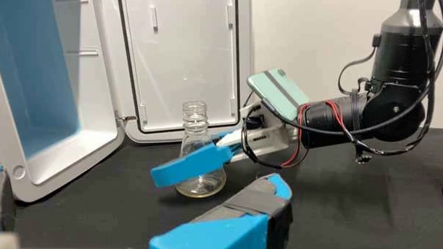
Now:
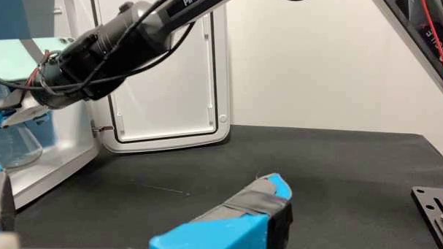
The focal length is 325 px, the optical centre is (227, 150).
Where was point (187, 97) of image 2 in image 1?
[209, 88]
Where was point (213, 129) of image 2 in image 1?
[235, 121]
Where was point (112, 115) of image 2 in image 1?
[135, 104]
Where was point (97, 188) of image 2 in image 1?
[121, 177]
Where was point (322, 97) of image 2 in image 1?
[347, 89]
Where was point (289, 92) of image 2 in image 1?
[313, 84]
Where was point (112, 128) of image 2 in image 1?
[135, 118]
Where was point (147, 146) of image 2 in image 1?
[168, 137]
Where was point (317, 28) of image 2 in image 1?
[344, 17]
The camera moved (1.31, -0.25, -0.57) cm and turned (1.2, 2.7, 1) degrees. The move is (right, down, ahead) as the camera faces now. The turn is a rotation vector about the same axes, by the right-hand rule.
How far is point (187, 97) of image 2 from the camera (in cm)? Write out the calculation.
Match in image 1: (209, 88)
Lens distortion: small
Without the rotation = (209, 88) rotated by (-1.2, -2.7, -1) degrees = (193, 95)
Disparity in x = 193 − 187 = 6 px, too small to triangulate
Estimated depth ≈ 67.1 cm
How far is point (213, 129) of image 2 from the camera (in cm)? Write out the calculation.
Match in image 1: (235, 121)
Lens distortion: small
Without the rotation = (235, 121) rotated by (-1.2, -2.7, -1) degrees = (219, 128)
Disparity in x = 219 − 213 = 6 px, too small to triangulate
Estimated depth ≈ 69.5 cm
